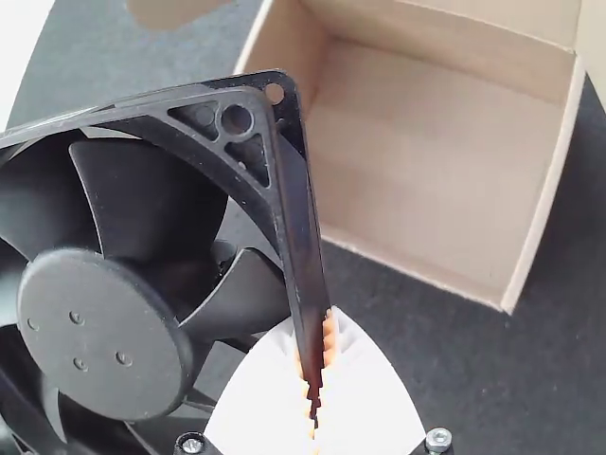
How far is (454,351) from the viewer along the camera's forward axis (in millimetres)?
304

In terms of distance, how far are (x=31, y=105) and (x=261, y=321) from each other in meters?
0.484

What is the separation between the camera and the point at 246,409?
109 mm

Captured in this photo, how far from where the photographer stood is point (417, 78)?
318 mm

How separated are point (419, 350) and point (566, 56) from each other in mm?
197

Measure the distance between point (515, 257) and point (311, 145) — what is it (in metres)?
0.151

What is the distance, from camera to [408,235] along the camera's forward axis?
1.035 ft

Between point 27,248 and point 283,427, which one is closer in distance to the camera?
point 283,427

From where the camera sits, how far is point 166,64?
0.400 meters

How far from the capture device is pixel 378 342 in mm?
323

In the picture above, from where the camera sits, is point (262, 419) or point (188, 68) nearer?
point (262, 419)

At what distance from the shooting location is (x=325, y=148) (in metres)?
0.340

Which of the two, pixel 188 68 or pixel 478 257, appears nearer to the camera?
pixel 478 257

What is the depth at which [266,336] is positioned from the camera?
0.131 meters

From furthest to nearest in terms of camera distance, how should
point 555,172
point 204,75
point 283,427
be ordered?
point 204,75
point 555,172
point 283,427

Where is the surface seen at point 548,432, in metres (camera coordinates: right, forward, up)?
(0.150, 0.275, -0.122)

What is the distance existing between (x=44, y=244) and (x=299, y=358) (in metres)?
0.076

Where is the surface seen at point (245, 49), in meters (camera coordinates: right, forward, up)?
(-0.035, 0.269, 0.104)

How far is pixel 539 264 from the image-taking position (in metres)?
0.287

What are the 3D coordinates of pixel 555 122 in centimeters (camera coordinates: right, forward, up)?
(15.0, 28.1, 7.1)

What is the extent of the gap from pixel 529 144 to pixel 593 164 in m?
0.045

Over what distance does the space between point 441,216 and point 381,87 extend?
0.094 m

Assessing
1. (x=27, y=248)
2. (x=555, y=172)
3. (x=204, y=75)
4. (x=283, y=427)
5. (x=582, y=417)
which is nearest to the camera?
(x=283, y=427)
